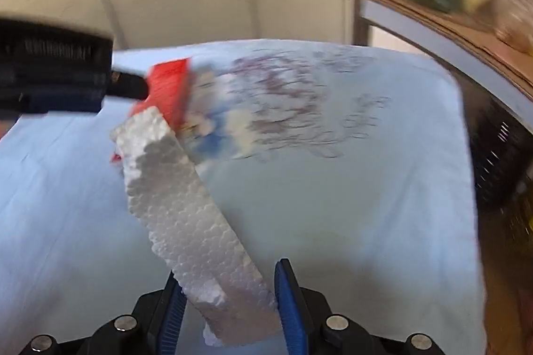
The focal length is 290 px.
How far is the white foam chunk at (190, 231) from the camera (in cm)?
11.5
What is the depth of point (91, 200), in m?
0.209
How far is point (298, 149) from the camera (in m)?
0.203
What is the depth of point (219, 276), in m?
0.113
